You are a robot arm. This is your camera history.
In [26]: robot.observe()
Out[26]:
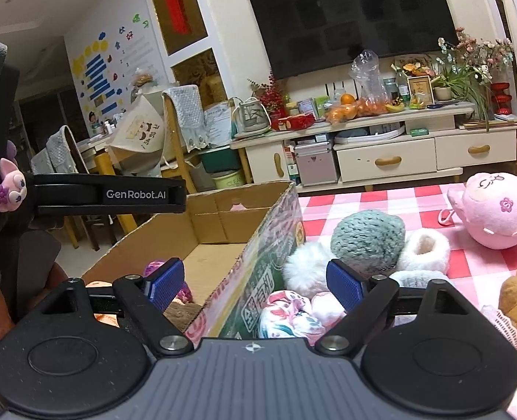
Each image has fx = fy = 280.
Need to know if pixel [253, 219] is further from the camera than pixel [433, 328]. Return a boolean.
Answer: True
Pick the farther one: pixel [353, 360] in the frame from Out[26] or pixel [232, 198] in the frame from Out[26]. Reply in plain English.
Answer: Pixel [232, 198] in the frame from Out[26] is farther.
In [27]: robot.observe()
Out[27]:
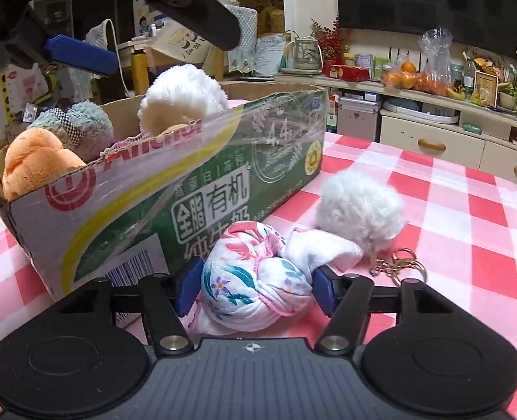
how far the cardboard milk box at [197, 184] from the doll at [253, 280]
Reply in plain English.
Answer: The distance is about 6.7cm.
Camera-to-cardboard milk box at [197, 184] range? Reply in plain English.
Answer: Depth: 16.0cm.
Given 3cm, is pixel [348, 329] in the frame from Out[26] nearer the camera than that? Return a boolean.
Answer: False
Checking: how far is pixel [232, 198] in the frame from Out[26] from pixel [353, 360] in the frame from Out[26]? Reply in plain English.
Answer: It's about 35.8cm.
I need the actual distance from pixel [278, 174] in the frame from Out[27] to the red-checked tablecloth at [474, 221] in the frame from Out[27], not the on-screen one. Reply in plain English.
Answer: 22.1cm or so.
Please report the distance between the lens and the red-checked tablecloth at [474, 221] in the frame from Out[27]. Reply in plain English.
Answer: Roughly 23.2cm from the viewpoint.
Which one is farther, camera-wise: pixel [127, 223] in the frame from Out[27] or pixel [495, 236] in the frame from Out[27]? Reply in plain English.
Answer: Pixel [495, 236] in the frame from Out[27], by depth.
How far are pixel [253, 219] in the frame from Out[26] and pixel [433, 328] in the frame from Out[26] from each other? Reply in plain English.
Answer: approx 35.4cm
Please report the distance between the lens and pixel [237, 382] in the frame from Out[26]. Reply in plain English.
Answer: It's 5.0cm away.
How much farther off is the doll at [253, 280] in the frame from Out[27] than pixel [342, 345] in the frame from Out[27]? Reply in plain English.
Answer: Around 6.3cm deeper.
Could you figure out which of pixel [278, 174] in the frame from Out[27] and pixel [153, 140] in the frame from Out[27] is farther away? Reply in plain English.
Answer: That's pixel [278, 174] in the frame from Out[27].
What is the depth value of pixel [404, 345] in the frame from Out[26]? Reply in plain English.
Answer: I'd estimate 5.7cm.
